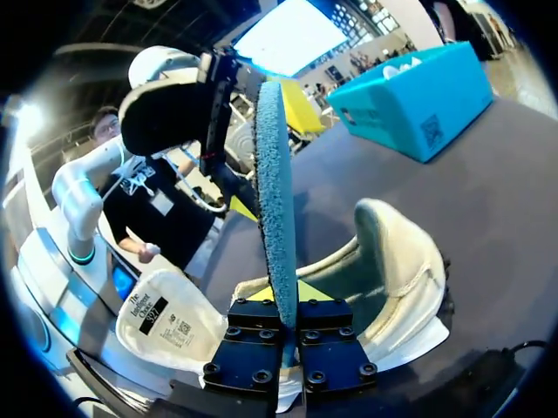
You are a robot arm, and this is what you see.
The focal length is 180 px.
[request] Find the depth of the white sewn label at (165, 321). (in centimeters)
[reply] 9.8cm
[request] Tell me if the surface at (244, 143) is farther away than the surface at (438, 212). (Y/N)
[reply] Y
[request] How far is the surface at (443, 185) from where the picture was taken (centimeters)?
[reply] 17.6cm
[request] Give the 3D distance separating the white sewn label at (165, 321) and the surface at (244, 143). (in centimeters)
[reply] 325.4cm
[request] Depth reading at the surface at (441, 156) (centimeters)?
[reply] 20.3cm
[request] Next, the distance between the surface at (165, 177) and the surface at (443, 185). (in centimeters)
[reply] 108.4cm
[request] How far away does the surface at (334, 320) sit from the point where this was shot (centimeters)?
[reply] 7.0cm
